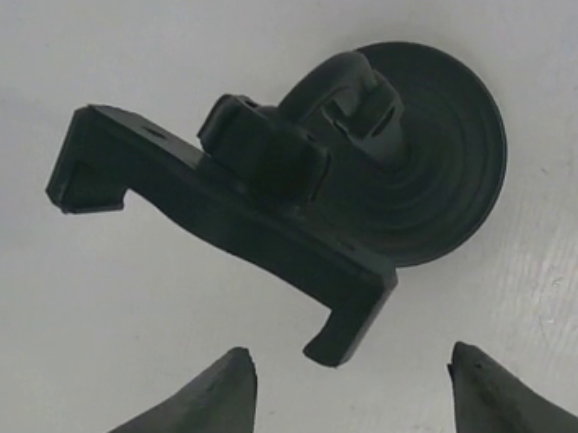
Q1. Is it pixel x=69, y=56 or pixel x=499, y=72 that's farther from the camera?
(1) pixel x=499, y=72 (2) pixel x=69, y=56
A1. (2) pixel x=69, y=56

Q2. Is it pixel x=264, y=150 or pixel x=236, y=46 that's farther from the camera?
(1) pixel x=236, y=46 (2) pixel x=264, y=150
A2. (1) pixel x=236, y=46

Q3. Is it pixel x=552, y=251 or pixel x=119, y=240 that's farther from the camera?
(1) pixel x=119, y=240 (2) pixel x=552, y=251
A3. (1) pixel x=119, y=240

